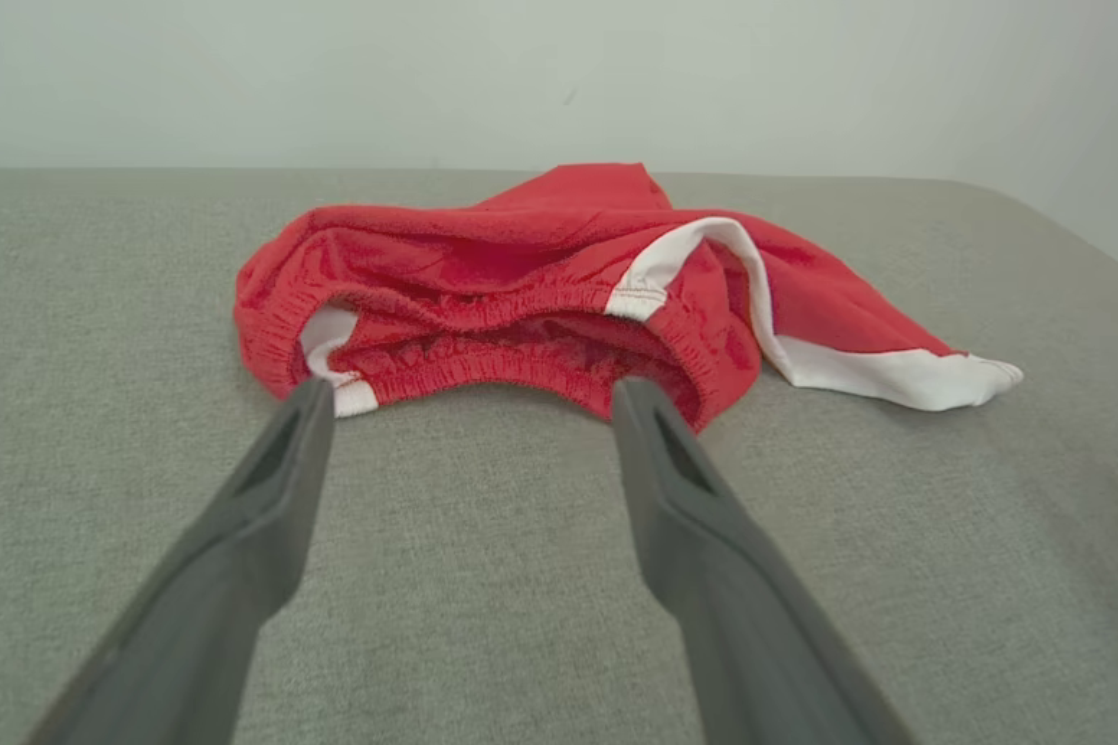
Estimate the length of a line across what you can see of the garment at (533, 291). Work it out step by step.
Actual span ≈ 28.1 cm
Opposite edges: (238, 281), (890, 305)
Span in pixels = sqrt((890 - 238)^2 + (305 - 281)^2) = 652 px
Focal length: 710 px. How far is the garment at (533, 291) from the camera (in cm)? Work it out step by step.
Depth = focal length * actual span / span in pixels = 710 * 28.1 / 652 = 30.6 cm
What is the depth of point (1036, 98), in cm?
79.5
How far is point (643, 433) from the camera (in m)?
0.093
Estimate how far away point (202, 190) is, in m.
0.393
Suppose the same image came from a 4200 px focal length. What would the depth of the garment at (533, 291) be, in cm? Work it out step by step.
Depth = focal length * actual span / span in pixels = 4200 * 28.1 / 652 = 181.0 cm
